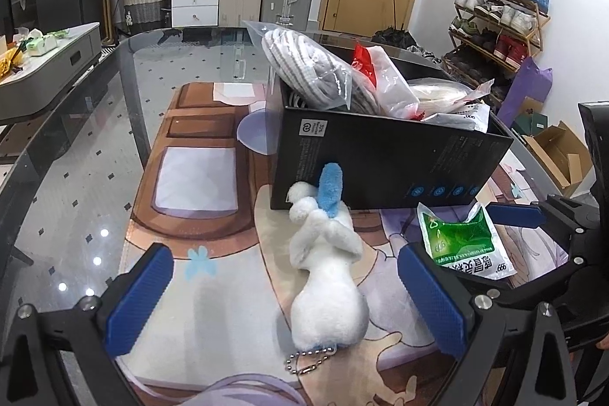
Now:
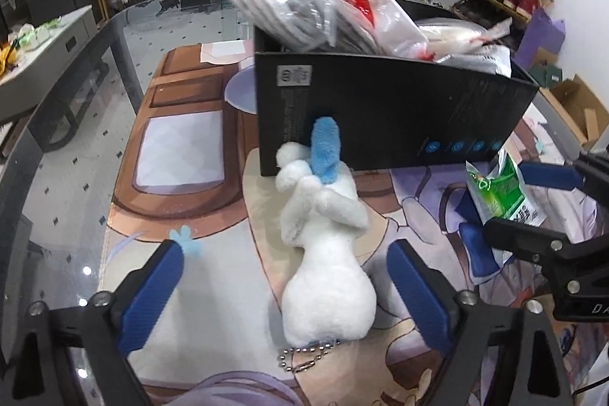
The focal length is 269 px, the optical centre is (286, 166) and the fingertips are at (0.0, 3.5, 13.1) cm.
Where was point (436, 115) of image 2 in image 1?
[421, 164]
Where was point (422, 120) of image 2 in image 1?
[409, 169]
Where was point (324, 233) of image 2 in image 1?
[327, 257]
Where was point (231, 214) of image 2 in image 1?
[244, 239]
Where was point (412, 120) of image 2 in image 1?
[402, 168]
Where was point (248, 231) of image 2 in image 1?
[258, 254]
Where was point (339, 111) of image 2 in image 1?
[343, 158]
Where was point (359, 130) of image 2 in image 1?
[358, 175]
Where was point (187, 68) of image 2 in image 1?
[201, 105]
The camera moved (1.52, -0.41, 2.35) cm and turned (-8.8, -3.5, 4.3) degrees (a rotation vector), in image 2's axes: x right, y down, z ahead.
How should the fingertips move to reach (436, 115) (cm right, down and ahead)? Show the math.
In image 1: (421, 164)
Lens distortion: too large to triangulate
Depth by eye ≈ 12.2 cm
Right of the camera ≈ 7.8 cm
Down from the camera ≈ -2.7 cm
Offset = (right, down, depth) − fingertips = (7.8, -2.7, 12.2) − (0.0, 3.5, 13.1) = (7.8, -6.2, -0.9) cm
Would the fingertips close on that exact spot? no
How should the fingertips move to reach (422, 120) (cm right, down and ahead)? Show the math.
In image 1: (409, 169)
Lens distortion: too large to triangulate
Depth by eye ≈ 12.5 cm
Right of the camera ≈ 7.0 cm
Down from the camera ≈ -2.4 cm
Offset = (right, down, depth) − fingertips = (7.0, -2.4, 12.5) − (0.0, 3.5, 13.1) = (7.0, -5.9, -0.6) cm
Would the fingertips close on that exact spot? no
